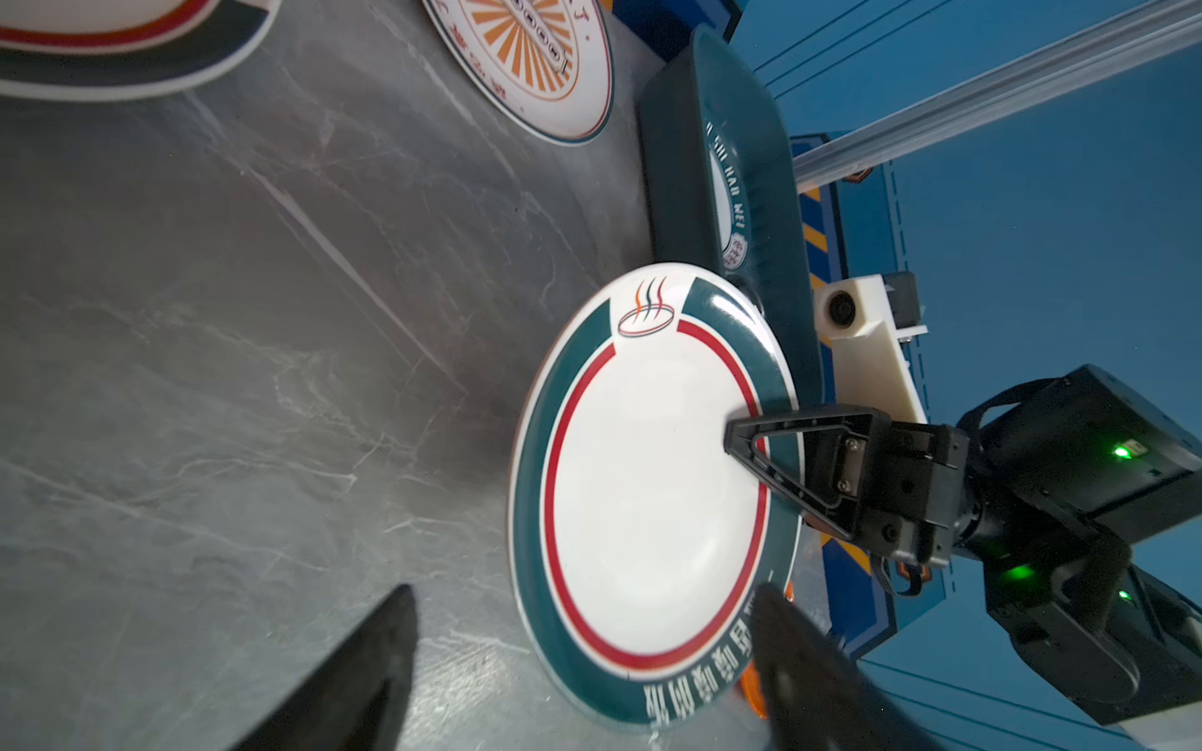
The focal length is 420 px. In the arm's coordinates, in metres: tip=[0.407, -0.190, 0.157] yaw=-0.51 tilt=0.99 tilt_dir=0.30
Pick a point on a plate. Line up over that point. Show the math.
Plate: at (650, 495)
Going straight down, the gripper lands at: (504, 585)
Offset right in the picture ≈ 0.092 m
Offset up in the picture ≈ 0.015 m
Picture right, in the arm's axes = (cos(yaw), sin(yaw)) = (cos(-0.51), sin(-0.51)) = (0.873, -0.488)
Picture up, in the arm's axes = (-sin(yaw), cos(yaw)) = (0.488, 0.873)
Move = offset right × picture right + offset up × picture up = 0.092 × (0.873, -0.488) + 0.015 × (0.488, 0.873) = (0.088, -0.032) m
Target = tip + move = (0.407, -0.190) + (0.088, -0.032) = (0.495, -0.222) m
Distance to move = √(0.088² + (-0.032)²) = 0.094 m
Lined up before moving (within 0.02 m)? 0.094 ≥ 0.02, so no
